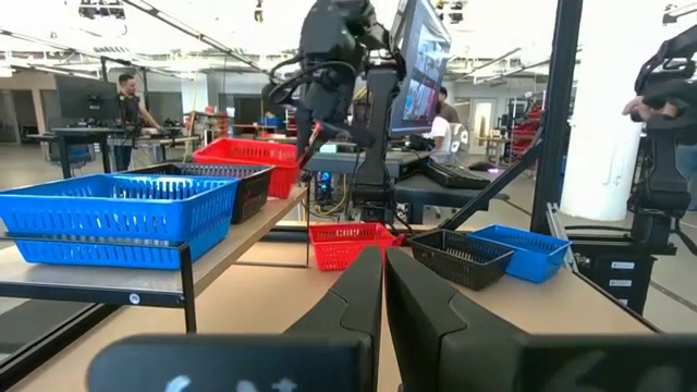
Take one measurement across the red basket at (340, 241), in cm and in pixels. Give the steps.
Physical span ~ 14.1 cm
Edge pixels: (314, 248), (391, 245)
Span in pixels = sqrt((391 - 314)**2 + (248 - 245)**2) = 77 px
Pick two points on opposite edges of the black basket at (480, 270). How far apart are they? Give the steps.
Physical span ~ 17.3 cm
Edge pixels: (409, 241), (504, 273)
Span in pixels = sqrt((504 - 409)**2 + (273 - 241)**2) = 100 px
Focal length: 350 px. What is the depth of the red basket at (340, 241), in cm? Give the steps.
Depth = focal length * physical span / span in pixels = 350 * 14.1 / 77 = 64.1 cm
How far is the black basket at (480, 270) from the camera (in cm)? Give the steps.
Depth = focal length * physical span / span in pixels = 350 * 17.3 / 100 = 60.5 cm
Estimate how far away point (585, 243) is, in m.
0.73
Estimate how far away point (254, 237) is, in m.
0.39
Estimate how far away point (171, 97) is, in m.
4.00
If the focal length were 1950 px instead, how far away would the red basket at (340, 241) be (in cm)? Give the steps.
Depth = focal length * physical span / span in pixels = 1950 * 14.1 / 77 = 357.1 cm
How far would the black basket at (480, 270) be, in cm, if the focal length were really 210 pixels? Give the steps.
Depth = focal length * physical span / span in pixels = 210 * 17.3 / 100 = 36.3 cm
